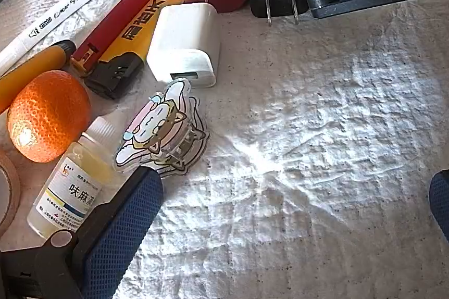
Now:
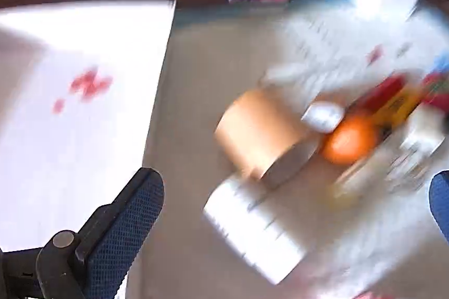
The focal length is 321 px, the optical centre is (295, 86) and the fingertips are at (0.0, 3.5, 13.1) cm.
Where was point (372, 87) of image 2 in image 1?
[112, 8]
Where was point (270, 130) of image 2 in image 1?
out of view
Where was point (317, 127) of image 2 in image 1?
out of view
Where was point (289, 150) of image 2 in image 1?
out of view
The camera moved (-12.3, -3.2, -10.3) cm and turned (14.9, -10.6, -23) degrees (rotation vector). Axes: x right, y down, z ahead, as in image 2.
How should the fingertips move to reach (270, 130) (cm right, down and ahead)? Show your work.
Same point in image 1: out of view, so can't triangulate
Depth by eye ≈ 18.2 cm
Right of the camera = (x − centre x) × depth / focal length = (270 − 295) × 18.2 / 321 = -1.4 cm
Down from the camera = (y − centre y) × depth / focal length = (130 − 86) × 18.2 / 321 = 2.5 cm
From the fingertips = (right, down, depth) − fingertips = (-1.4, 2.5, 18.2) − (0.0, 3.5, 13.1) = (-1.4, -1.0, 5.1) cm
Between the fingers? no
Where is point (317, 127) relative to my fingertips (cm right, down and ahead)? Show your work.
Same point in image 1: out of view, so can't triangulate
Depth by eye ≈ 19.8 cm
Right of the camera = (x − centre x) × depth / focal length = (317 − 295) × 19.8 / 321 = 1.4 cm
Down from the camera = (y − centre y) × depth / focal length = (127 − 86) × 19.8 / 321 = 2.5 cm
From the fingertips = (right, down, depth) − fingertips = (1.4, 2.5, 19.8) − (0.0, 3.5, 13.1) = (1.4, -1.0, 6.7) cm
Between the fingers? no
